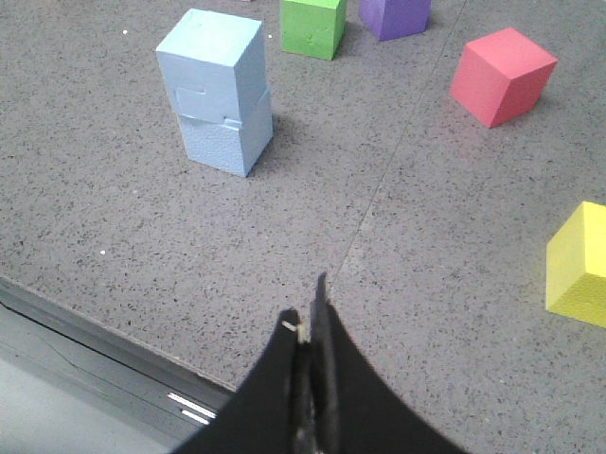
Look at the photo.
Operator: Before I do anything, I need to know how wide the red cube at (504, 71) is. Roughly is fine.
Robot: Somewhere near 9 cm.
